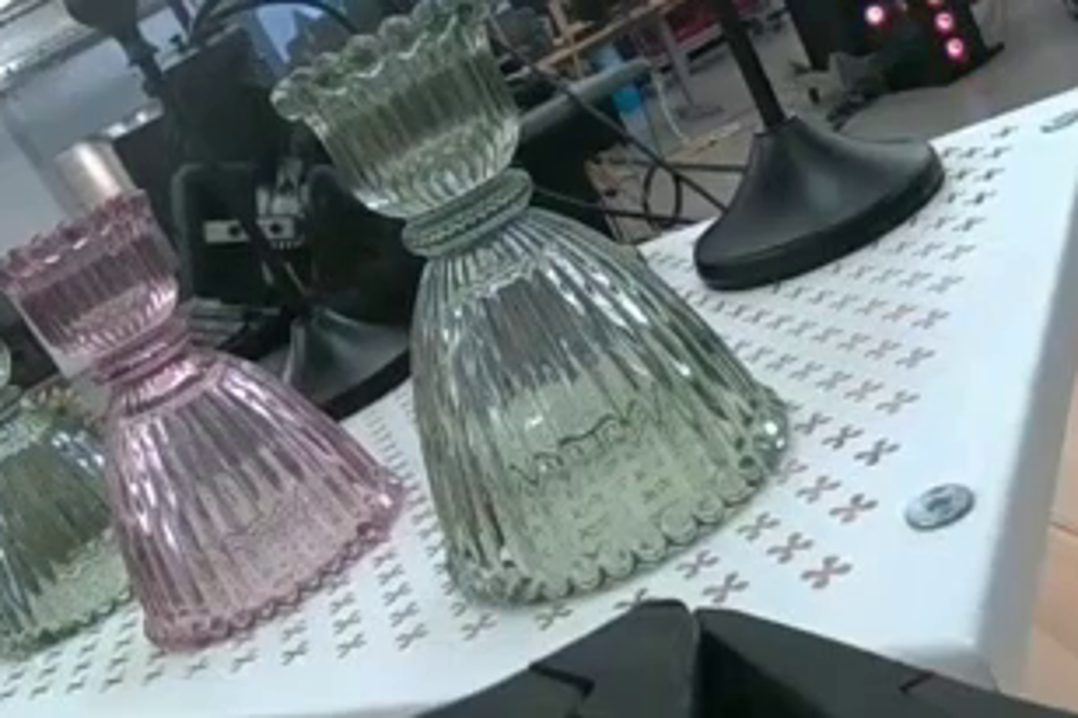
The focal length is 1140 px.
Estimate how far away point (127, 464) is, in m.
0.25
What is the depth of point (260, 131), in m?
0.61
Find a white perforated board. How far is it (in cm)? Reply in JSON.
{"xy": [915, 344], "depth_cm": 21.1}
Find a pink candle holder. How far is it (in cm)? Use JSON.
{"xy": [253, 502], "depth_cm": 24.3}
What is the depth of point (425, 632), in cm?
20.3
